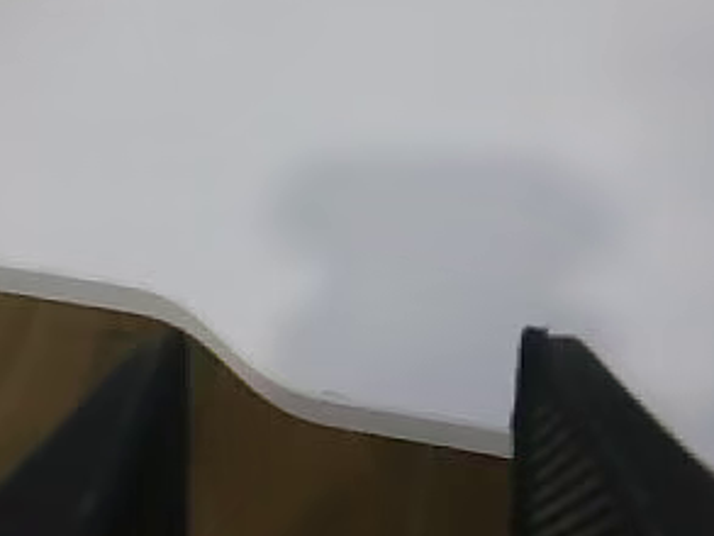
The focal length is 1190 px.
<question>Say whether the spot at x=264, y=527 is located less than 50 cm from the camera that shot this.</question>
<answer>No.</answer>
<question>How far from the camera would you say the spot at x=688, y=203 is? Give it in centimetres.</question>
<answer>36.6 cm.</answer>
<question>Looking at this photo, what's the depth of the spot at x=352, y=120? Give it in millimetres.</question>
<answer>383 mm.</answer>
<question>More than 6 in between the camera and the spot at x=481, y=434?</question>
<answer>Yes.</answer>
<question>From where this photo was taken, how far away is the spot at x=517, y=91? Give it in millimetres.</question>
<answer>388 mm.</answer>
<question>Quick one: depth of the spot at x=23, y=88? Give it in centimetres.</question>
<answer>39.2 cm.</answer>
